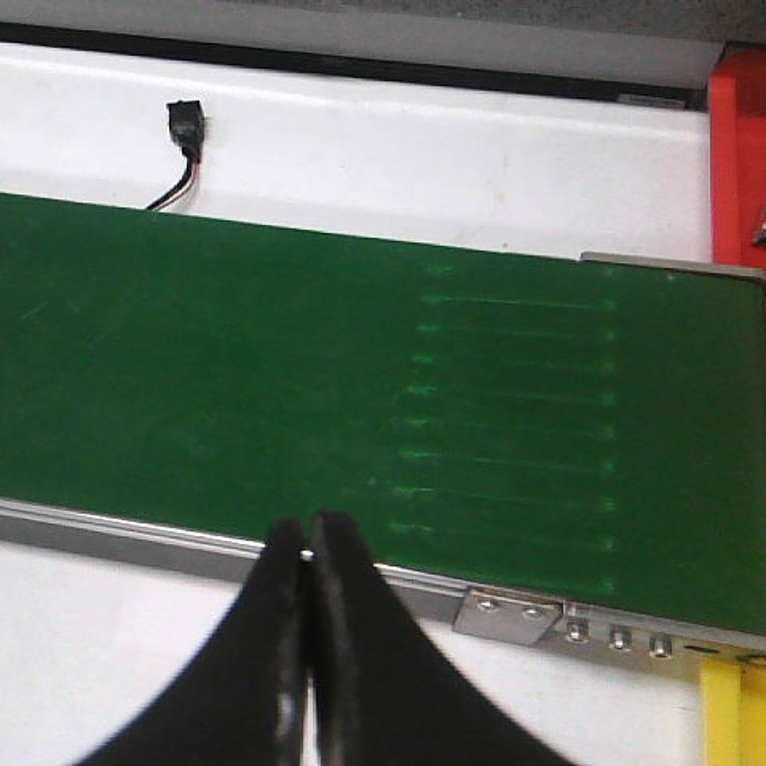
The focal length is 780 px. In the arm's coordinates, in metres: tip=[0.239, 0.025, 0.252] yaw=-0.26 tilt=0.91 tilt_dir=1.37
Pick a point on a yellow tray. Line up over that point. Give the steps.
Yellow tray: at (762, 714)
Spot straight below the gripper: (370, 732)
Error right in the image: about 0.154 m
Error up in the image: about 0.012 m
Image right, in the arm's axes = (cos(yaw), sin(yaw)) = (cos(-0.26), sin(-0.26)) = (0.966, -0.257)
Image up, in the arm's axes = (-sin(yaw), cos(yaw)) = (0.257, 0.966)
Move = error right * image right + error up * image up = 0.154 * (0.966, -0.257) + 0.012 * (0.257, 0.966) = (0.152, -0.028) m
Goal = tip + move = (0.239, 0.025) + (0.152, -0.028) = (0.391, -0.003) m
Length of the move = sqrt(0.152^2 + (-0.028)^2) = 0.155 m
Lined up to begin with (within 0.02 m)? 0.155 >= 0.02, so no
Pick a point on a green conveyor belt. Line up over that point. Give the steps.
Green conveyor belt: at (541, 423)
Spot straight below the gripper: (370, 732)
Error right in the image: about 0.073 m
Error up in the image: about 0.107 m
Image right, in the arm's axes = (cos(yaw), sin(yaw)) = (cos(-0.26), sin(-0.26)) = (0.966, -0.257)
Image up, in the arm's axes = (-sin(yaw), cos(yaw)) = (0.257, 0.966)
Move = error right * image right + error up * image up = 0.073 * (0.966, -0.257) + 0.107 * (0.257, 0.966) = (0.098, 0.085) m
Goal = tip + move = (0.239, 0.025) + (0.098, 0.085) = (0.337, 0.110) m
Length of the move = sqrt(0.098^2 + 0.085^2) = 0.130 m
Lined up to begin with (within 0.02 m)? 0.130 >= 0.02, so no
